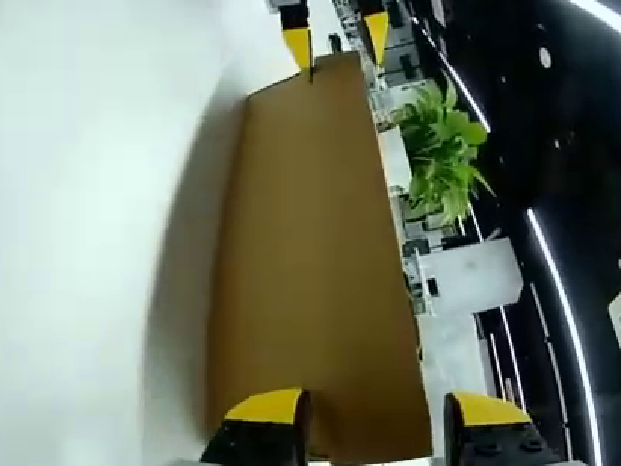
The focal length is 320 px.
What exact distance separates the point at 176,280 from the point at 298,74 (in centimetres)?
20.2

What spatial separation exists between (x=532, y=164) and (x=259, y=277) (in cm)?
432.8

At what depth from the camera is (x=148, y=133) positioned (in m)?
0.160

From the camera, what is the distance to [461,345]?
103.3 centimetres

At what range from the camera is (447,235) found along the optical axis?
560.0cm

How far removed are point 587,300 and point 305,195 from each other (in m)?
3.756

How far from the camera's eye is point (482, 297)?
5177mm

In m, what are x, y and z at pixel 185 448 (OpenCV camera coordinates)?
(-0.066, 0.101, 0.120)

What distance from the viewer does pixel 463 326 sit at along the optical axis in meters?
1.069

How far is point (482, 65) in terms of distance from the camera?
387.8 cm

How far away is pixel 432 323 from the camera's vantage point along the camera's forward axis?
1102 mm

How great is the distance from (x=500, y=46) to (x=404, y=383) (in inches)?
180.93

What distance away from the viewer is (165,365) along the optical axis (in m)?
0.132

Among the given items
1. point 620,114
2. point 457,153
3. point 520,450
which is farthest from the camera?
point 620,114

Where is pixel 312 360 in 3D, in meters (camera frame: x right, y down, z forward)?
(-0.001, 0.055, 0.129)

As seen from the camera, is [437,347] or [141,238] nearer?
[141,238]

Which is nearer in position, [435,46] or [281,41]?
[281,41]

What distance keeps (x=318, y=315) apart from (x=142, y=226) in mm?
98

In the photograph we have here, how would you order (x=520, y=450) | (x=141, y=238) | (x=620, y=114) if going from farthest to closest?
(x=620, y=114) > (x=141, y=238) > (x=520, y=450)

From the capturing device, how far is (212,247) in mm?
195

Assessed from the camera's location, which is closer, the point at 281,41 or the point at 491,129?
the point at 281,41

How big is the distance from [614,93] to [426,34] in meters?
4.184

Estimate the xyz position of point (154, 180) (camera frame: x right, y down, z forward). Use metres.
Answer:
(-0.087, -0.029, 0.160)
